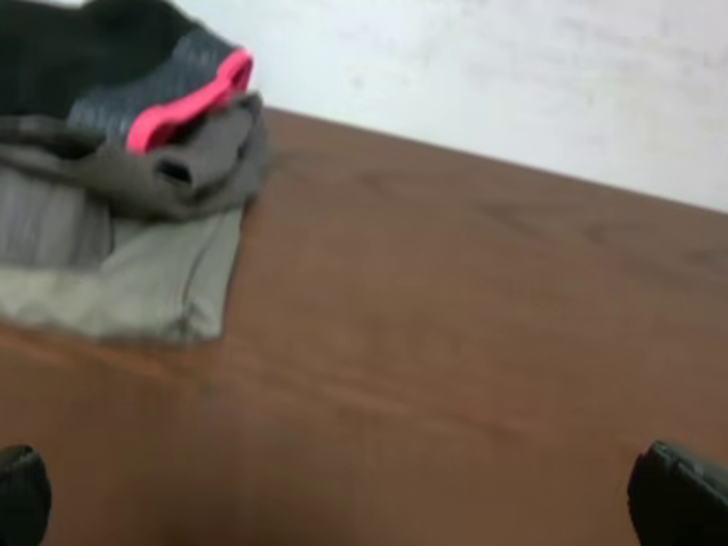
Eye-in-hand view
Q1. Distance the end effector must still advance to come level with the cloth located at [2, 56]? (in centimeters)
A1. 30.1 cm or so.

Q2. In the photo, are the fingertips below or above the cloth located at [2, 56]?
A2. The fingertips appear below the cloth located at [2, 56] in the photo.

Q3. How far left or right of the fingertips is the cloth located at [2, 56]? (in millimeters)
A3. That's 199 mm left.

